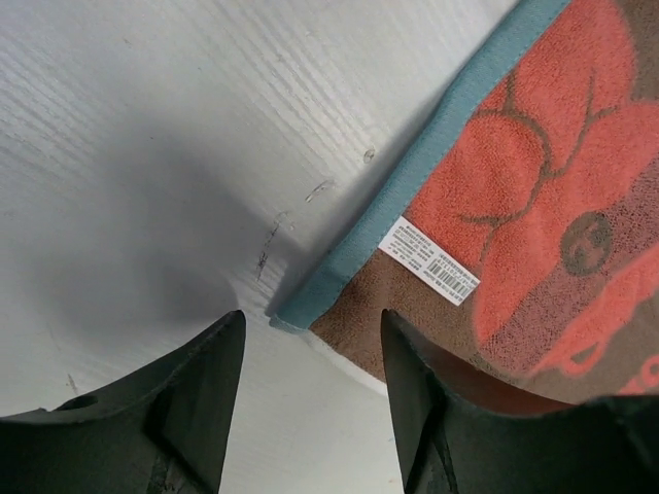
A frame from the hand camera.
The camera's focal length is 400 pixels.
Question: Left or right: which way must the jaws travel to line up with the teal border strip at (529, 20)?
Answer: Right

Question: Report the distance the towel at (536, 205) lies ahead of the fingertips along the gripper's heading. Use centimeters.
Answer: About 5.7 cm

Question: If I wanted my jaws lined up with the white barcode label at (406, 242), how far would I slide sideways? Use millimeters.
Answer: Right by 37 mm

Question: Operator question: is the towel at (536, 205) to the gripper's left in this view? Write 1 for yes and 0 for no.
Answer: 0

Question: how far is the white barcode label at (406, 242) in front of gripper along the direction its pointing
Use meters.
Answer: About 0.033 m

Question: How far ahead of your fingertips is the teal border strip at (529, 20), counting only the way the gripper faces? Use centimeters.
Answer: About 7.9 cm

